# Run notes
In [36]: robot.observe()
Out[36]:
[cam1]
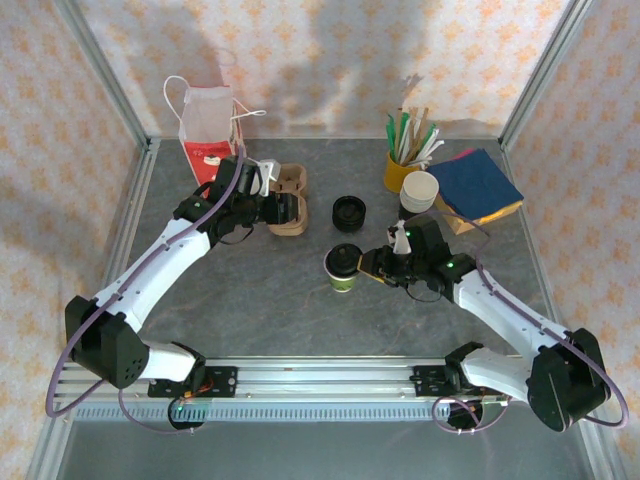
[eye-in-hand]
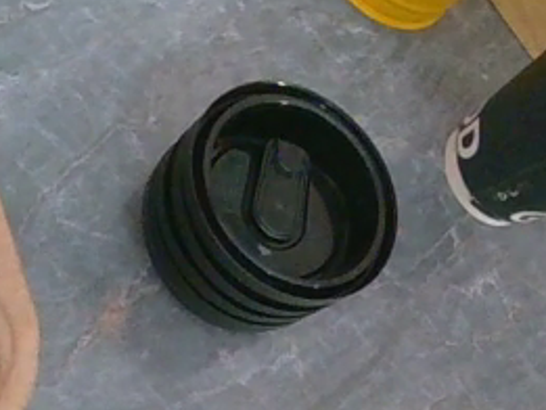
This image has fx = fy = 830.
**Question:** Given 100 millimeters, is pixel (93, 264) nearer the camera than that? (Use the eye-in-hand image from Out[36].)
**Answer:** no

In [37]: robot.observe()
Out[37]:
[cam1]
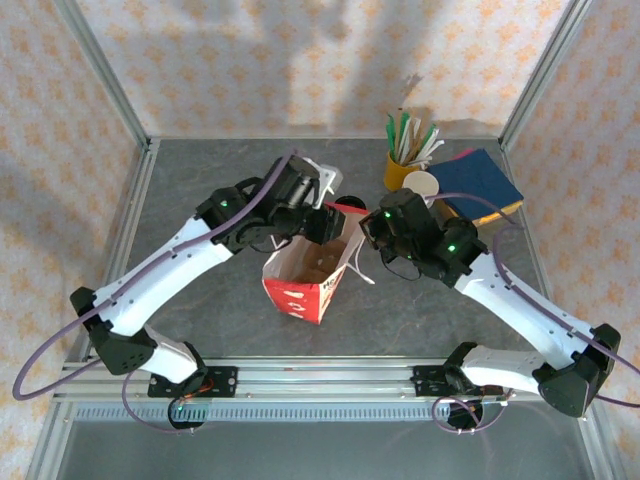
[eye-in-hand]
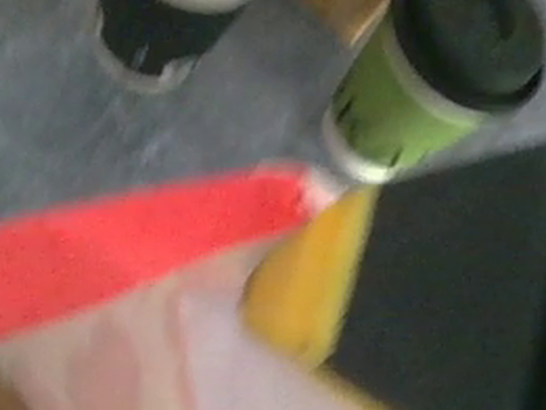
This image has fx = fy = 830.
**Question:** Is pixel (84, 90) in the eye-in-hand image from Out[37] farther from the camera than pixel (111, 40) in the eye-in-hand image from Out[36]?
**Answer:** yes

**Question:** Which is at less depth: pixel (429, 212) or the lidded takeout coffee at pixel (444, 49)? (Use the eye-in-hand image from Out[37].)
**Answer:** pixel (429, 212)

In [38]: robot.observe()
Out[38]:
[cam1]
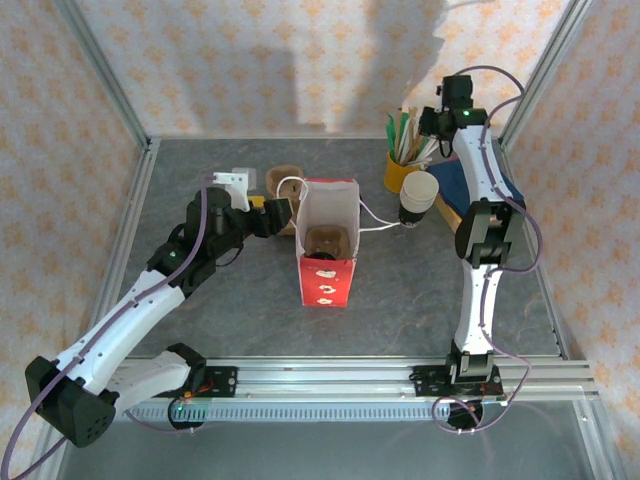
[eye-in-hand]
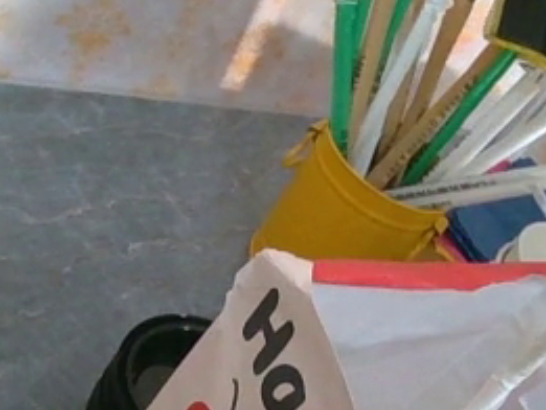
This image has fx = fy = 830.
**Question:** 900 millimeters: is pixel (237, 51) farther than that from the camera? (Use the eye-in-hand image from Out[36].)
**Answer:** no

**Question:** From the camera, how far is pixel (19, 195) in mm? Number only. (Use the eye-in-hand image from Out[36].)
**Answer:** 331

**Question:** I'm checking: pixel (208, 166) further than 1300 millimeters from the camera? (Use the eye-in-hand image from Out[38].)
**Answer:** no

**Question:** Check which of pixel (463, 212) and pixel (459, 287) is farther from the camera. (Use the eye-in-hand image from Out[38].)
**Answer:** pixel (463, 212)

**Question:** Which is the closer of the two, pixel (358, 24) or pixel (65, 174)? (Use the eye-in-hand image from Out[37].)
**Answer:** pixel (65, 174)

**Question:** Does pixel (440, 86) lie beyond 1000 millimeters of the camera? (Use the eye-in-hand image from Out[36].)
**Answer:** no

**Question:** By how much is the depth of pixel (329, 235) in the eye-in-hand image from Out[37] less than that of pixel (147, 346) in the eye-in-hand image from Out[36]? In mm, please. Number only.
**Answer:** 184

